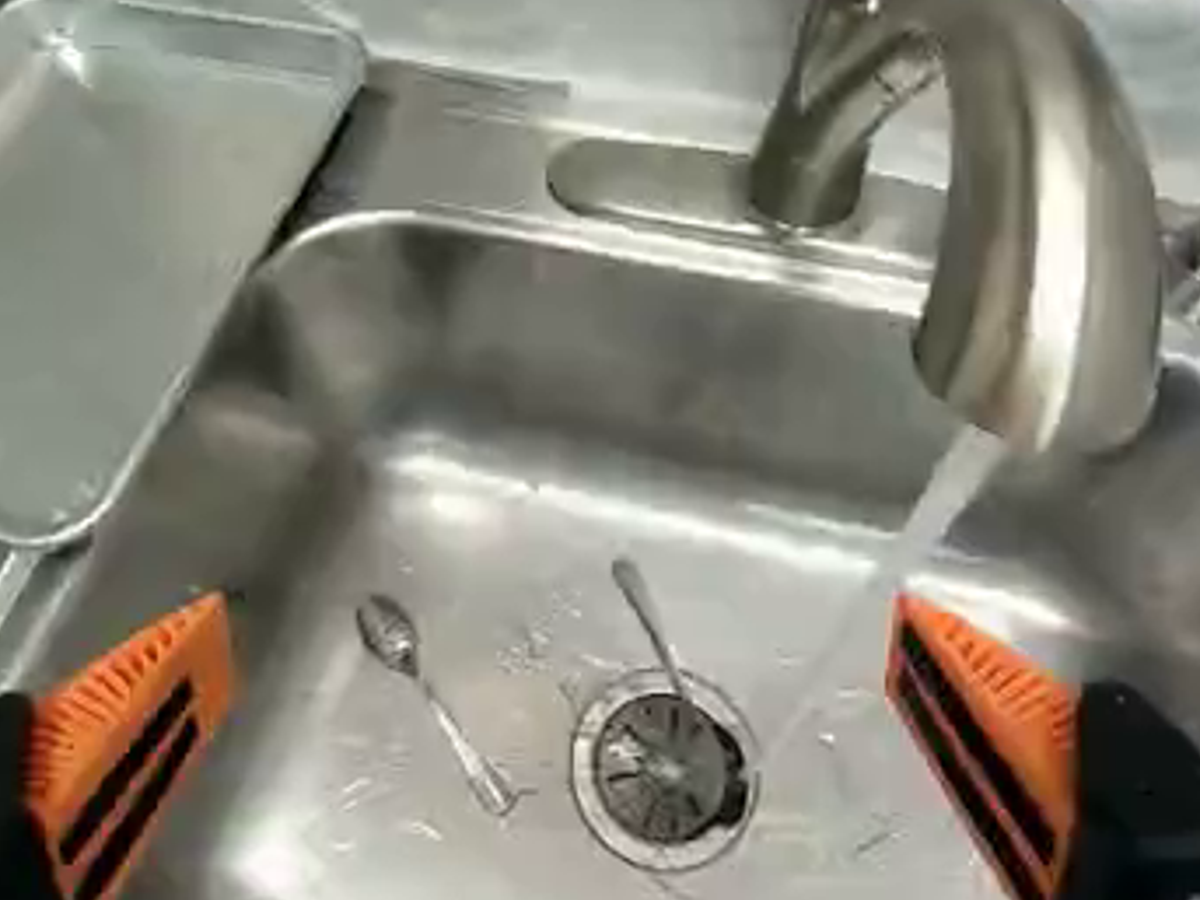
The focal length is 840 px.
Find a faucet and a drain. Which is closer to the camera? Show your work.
Faucet: pixel (1037, 334), depth: about 17.8 cm
Drain: pixel (655, 765), depth: about 51.1 cm
Compare the depths: 17.8 < 51.1
Closer: faucet
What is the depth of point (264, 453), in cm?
44.3
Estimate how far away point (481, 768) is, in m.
0.508
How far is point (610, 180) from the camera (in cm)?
43.8
